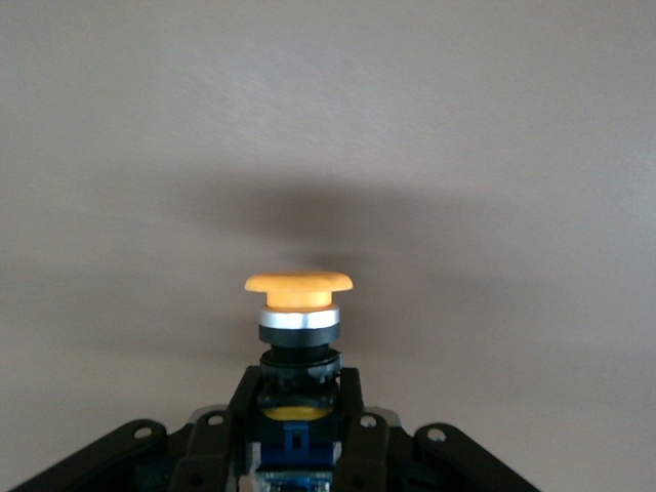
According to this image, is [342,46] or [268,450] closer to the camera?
[268,450]

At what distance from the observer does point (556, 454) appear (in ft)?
0.877

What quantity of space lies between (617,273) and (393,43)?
0.626ft

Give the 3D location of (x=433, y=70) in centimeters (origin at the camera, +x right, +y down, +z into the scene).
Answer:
(5.5, -9.5, 21.2)

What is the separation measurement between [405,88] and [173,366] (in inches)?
8.40

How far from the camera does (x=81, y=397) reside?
24.8 centimetres

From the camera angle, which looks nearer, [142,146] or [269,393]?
[269,393]

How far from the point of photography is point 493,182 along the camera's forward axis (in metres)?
0.226

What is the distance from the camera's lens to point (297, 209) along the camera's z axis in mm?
226

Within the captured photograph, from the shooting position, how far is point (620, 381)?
0.256 meters

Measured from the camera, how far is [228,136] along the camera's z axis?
0.216 metres

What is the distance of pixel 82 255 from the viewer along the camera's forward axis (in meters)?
0.229

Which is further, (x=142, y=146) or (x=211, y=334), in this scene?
(x=211, y=334)

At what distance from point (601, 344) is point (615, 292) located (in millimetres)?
35

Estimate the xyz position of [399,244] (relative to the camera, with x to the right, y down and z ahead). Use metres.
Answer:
(0.040, -0.002, 0.232)

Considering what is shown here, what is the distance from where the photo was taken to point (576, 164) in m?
0.225

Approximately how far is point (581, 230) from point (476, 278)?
6.8 centimetres

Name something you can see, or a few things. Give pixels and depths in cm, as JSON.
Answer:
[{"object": "orange-capped push button", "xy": [297, 308], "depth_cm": 13.7}]
